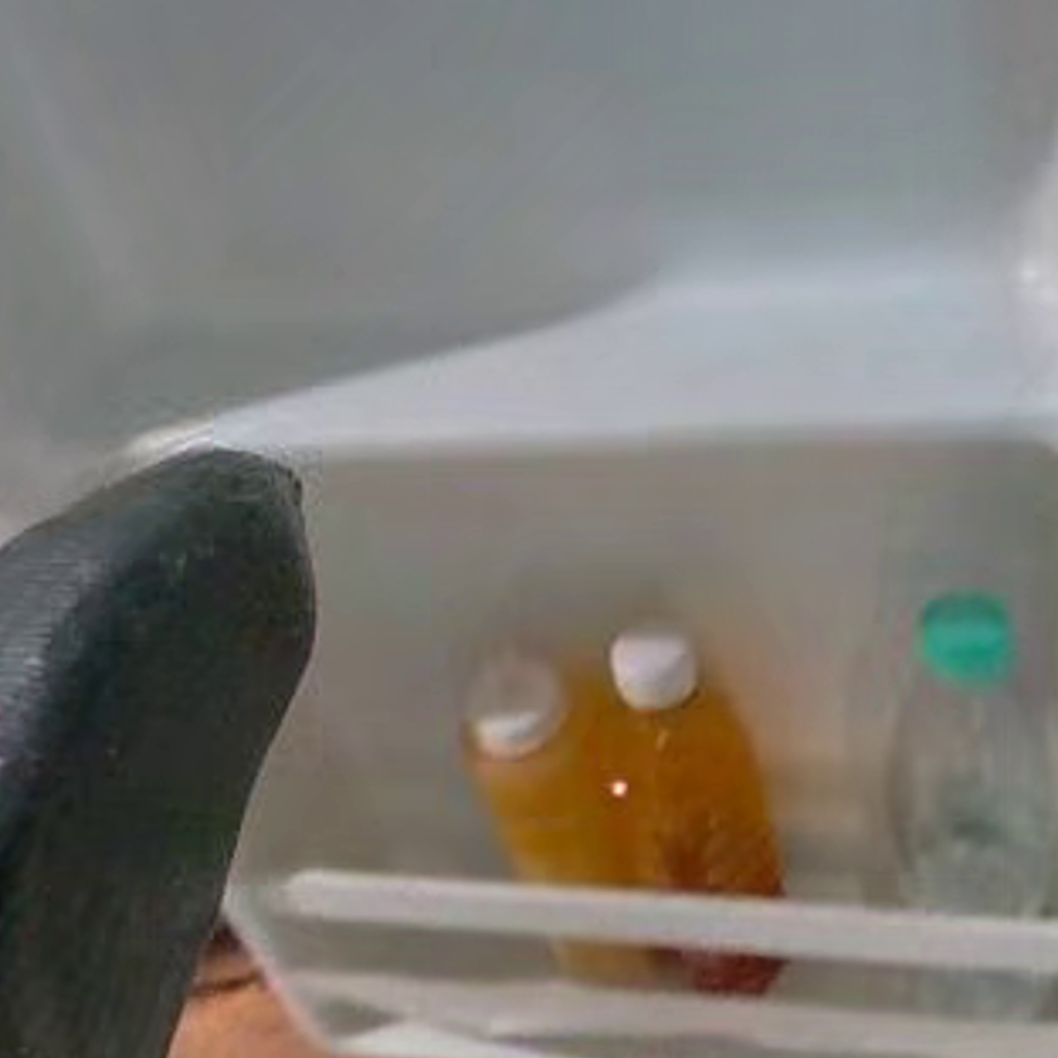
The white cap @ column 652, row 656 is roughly 3 cm across.
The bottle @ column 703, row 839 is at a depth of 56 cm.
